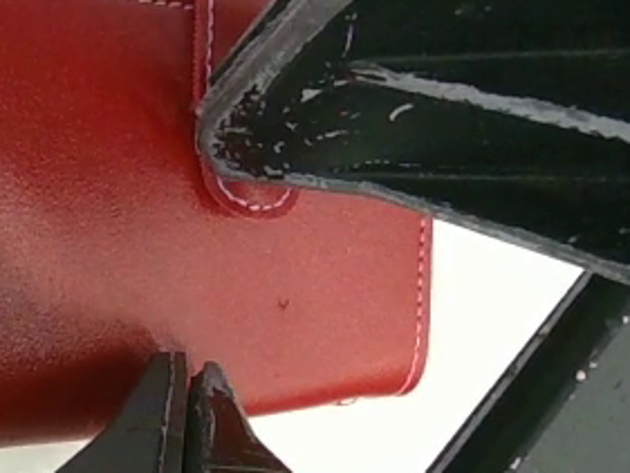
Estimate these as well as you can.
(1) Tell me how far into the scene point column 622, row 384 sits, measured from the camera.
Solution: Approximately 26.0 centimetres
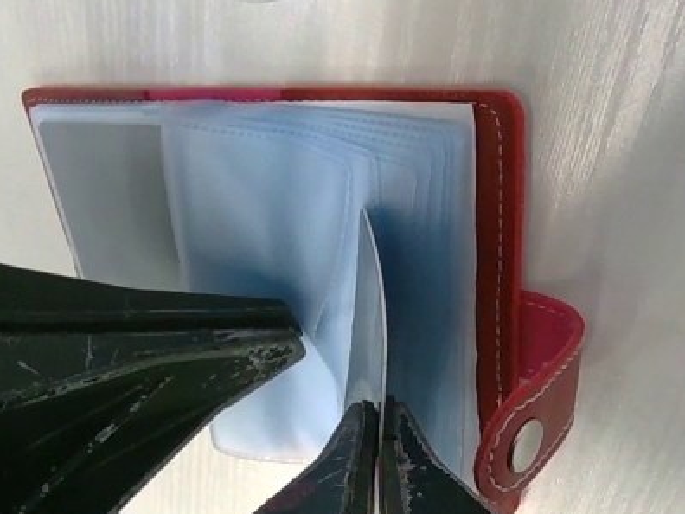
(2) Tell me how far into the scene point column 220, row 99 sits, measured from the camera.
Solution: Approximately 17.7 centimetres
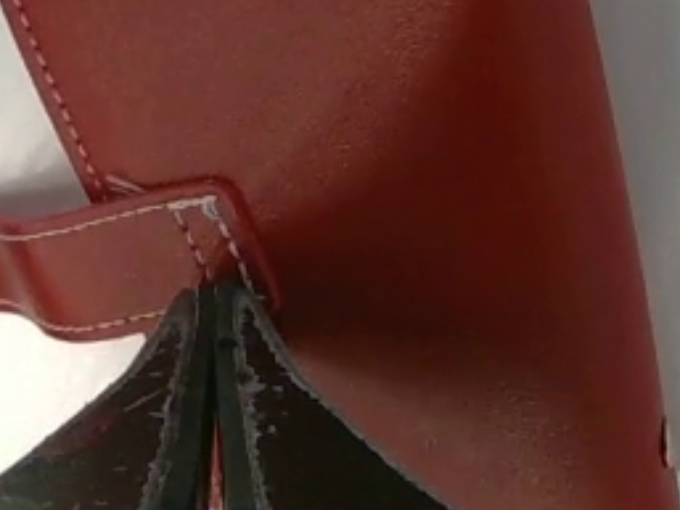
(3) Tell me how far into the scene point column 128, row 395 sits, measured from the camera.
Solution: Approximately 10.1 centimetres
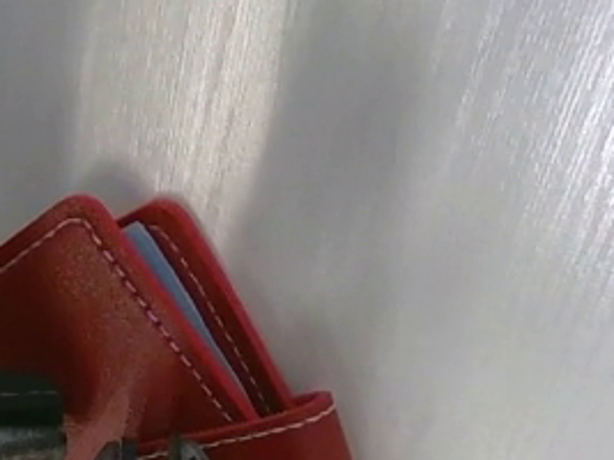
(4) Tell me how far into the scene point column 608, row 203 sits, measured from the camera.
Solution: Approximately 13.5 centimetres
